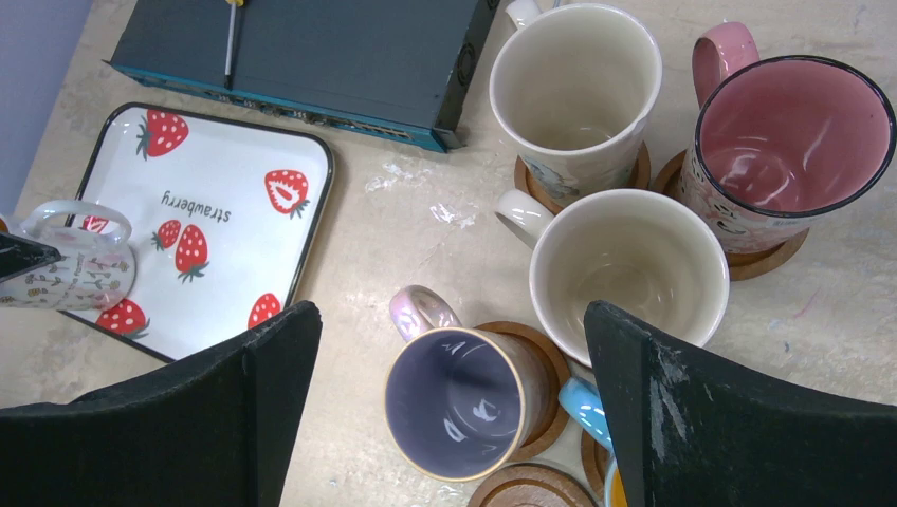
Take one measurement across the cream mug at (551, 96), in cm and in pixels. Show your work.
Real size ~ 9.0 cm
Endpoints: (490, 82), (647, 120)
Size in pixels = sqrt((647 - 490)**2 + (120 - 82)**2) = 162 px
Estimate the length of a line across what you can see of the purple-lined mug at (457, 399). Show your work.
Real size ~ 8.8 cm
Endpoints: (395, 362), (526, 440)
Size in pixels = sqrt((526 - 395)**2 + (440 - 362)**2) = 152 px
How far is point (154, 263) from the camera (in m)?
0.517
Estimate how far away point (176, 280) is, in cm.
50.3
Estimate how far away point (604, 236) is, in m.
0.282
